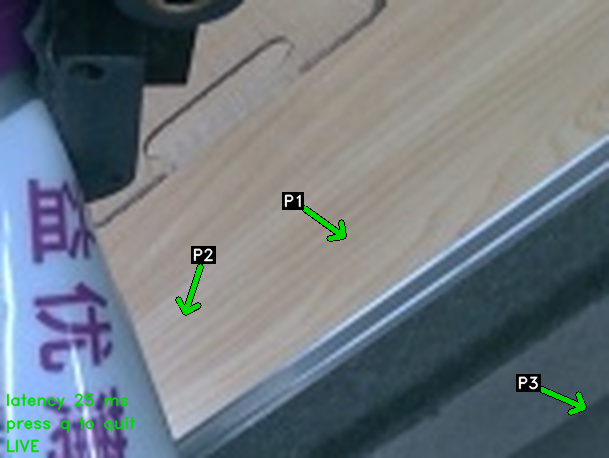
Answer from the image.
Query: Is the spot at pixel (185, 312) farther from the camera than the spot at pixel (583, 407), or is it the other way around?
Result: spot at pixel (583, 407)
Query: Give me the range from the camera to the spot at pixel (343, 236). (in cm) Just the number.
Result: 43.5
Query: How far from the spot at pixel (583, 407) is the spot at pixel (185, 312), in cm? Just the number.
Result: 132.1
